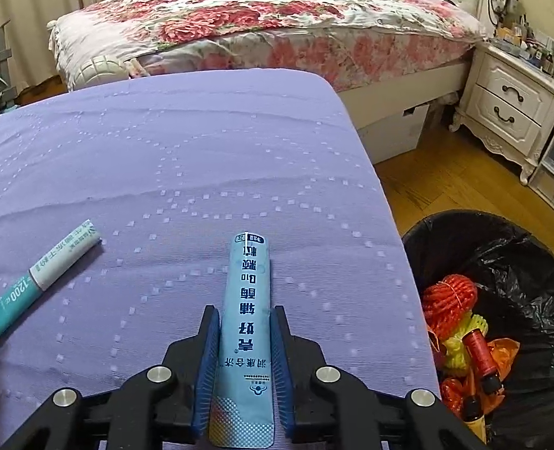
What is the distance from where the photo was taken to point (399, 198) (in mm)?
1107

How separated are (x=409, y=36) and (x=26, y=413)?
3.668 ft

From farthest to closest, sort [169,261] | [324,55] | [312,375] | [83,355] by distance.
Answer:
[324,55], [169,261], [83,355], [312,375]

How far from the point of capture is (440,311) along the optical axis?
0.28m

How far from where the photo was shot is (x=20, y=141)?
0.748 ft

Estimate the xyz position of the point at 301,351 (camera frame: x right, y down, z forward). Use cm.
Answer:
(0.8, 3.8, 8.9)

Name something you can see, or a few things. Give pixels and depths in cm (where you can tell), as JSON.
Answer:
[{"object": "purple bedcover", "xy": [143, 176], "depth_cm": 18.6}, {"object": "light blue stick sachet", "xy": [247, 317], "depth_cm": 11.7}, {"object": "black bag", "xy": [547, 317]}, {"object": "white nightstand", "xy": [506, 105]}, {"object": "floral bed", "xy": [270, 15], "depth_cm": 55.6}]

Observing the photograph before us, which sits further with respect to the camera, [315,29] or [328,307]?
[315,29]

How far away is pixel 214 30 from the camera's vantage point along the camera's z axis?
48.8cm

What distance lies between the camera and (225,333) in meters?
0.11

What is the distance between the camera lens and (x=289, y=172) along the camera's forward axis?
0.612ft

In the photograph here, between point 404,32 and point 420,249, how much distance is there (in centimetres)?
83.8

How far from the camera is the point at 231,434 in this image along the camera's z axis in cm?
9.2

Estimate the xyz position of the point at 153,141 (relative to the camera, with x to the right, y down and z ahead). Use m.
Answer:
(-0.090, -0.063, 0.212)

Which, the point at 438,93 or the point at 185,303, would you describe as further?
the point at 438,93

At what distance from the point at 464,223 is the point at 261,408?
0.934 feet

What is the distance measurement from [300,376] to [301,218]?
0.314 ft

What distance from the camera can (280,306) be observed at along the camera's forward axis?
0.390ft
